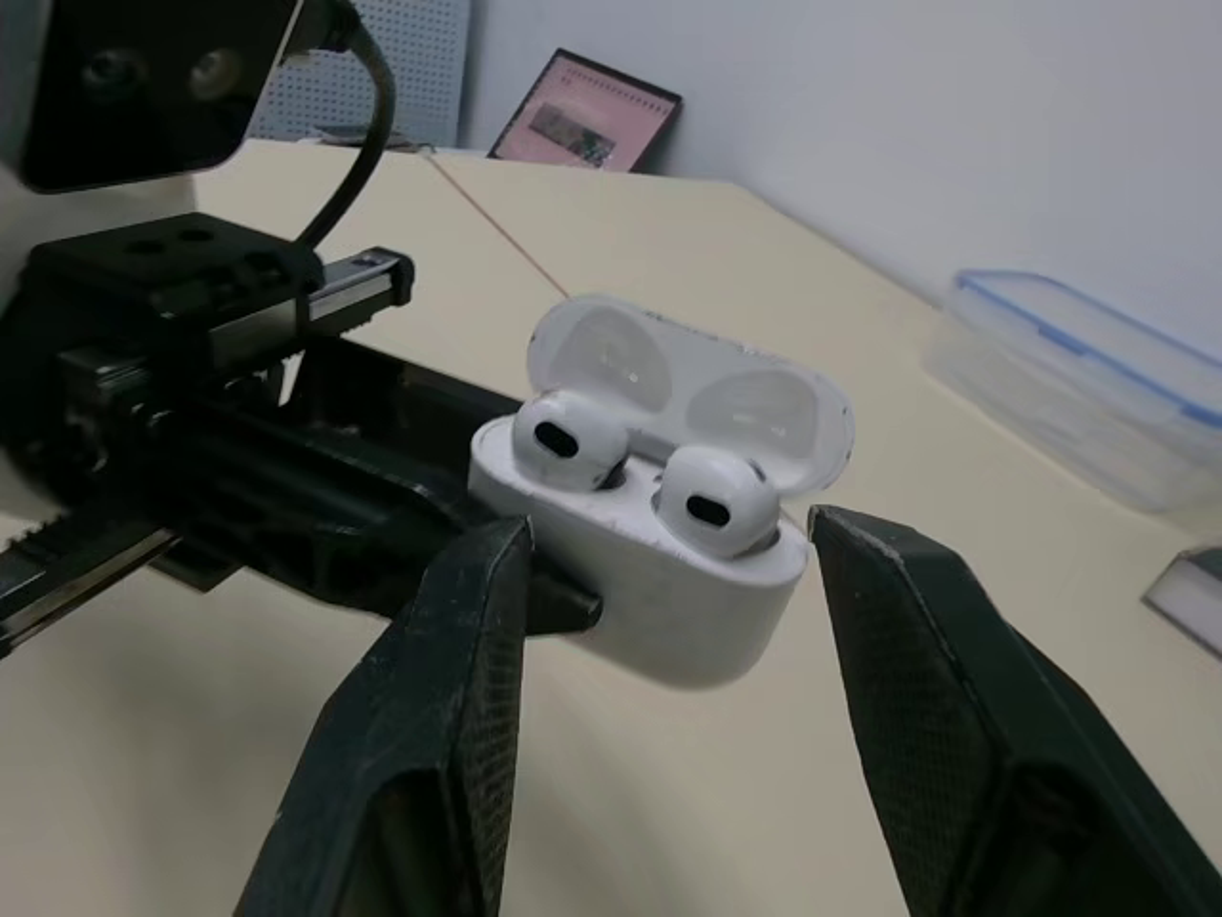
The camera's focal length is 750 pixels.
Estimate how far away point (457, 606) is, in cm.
7.4
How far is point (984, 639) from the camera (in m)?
0.067
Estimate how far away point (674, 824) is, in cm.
22.3
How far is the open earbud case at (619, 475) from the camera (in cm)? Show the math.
True size ~ 5.3 cm
Edges: (495, 421), (810, 559)
Size in pixels = sqrt((810 - 495)**2 + (559 - 421)**2) = 344 px
Depth = focal length * true size / size in pixels = 750 * 5.3 / 344 = 11.6 cm
